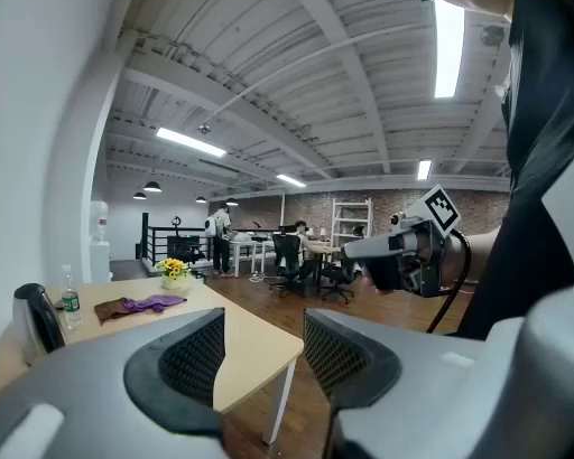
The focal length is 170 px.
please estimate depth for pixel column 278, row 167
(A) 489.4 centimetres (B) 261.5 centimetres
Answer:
(A)
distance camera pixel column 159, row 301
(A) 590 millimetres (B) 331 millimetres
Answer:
(A)
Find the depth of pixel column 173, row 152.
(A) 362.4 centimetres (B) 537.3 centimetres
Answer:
(A)
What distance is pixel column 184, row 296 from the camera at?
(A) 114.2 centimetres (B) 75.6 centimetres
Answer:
(B)
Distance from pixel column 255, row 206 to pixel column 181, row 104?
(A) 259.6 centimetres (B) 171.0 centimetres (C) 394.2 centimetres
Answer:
(C)
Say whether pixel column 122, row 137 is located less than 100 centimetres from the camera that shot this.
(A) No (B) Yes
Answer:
(A)
